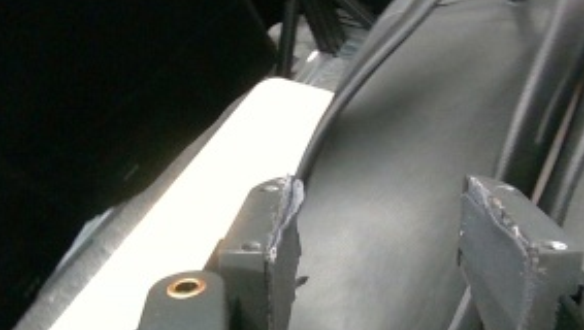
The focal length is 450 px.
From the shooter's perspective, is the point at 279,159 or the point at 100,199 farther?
the point at 100,199

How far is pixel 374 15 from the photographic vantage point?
146.6 centimetres

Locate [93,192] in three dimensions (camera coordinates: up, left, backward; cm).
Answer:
(-8.2, 56.2, -135.4)

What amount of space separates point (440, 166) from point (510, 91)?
0.05 m

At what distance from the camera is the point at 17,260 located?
1.31m

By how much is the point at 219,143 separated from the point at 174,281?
1.564 ft

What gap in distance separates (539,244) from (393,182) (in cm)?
13.4

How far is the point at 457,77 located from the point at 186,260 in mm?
334

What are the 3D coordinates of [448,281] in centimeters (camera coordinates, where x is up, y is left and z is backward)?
(-4.4, -6.0, -16.3)

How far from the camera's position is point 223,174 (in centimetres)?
51.2

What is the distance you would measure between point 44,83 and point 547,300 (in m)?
1.27

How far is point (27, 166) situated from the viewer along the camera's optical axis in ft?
3.98

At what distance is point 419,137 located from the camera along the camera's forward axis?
0.678 feet

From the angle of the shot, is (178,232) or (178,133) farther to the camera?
(178,133)

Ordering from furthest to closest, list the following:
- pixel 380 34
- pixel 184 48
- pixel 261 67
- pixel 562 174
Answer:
pixel 261 67 > pixel 184 48 > pixel 380 34 > pixel 562 174

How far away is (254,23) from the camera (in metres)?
1.44

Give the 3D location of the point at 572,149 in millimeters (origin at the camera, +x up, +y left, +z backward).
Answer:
(6, -102, -153)

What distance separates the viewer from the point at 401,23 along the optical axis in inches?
8.87

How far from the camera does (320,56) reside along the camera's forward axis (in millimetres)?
1649

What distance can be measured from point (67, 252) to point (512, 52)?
58.22 inches

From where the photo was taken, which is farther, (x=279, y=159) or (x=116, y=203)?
(x=116, y=203)

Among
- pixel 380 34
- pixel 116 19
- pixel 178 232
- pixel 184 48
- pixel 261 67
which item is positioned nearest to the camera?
pixel 380 34

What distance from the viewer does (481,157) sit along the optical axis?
0.19 m
